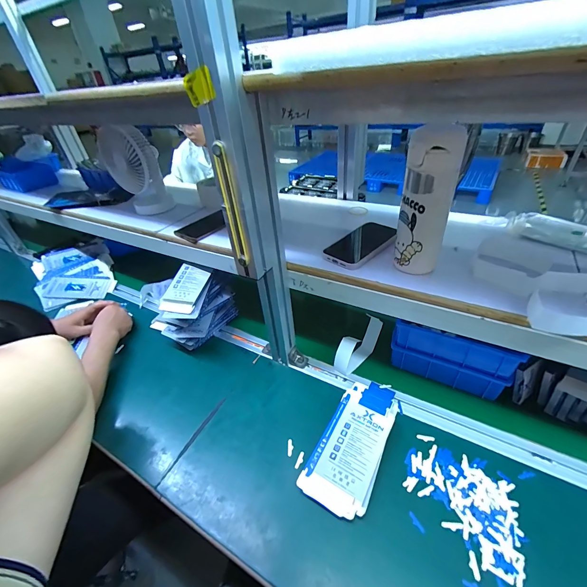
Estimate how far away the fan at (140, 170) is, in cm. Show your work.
Opposite edges: (106, 125), (167, 211)
Physical size ~ 25.1 cm
Apparent size = sqrt((167 - 106)**2 + (211 - 125)**2) = 105 px
Focal length ~ 290 px
Depth = focal length * physical size / apparent size = 290 * 25.1 / 105 = 69.3 cm
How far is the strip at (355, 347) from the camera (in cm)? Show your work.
Opposite edges: (334, 369), (382, 321)
Physical size ~ 14.0 cm
Apparent size = sqrt((382 - 334)**2 + (369 - 321)**2) = 68 px
Depth = focal length * physical size / apparent size = 290 * 14.0 / 68 = 59.7 cm
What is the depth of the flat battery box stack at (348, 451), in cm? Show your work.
Opposite edges: (385, 388), (325, 508)
Physical size ~ 22.2 cm
Apparent size = sqrt((385 - 325)**2 + (508 - 388)**2) = 134 px
Depth = focal length * physical size / apparent size = 290 * 22.2 / 134 = 48.0 cm
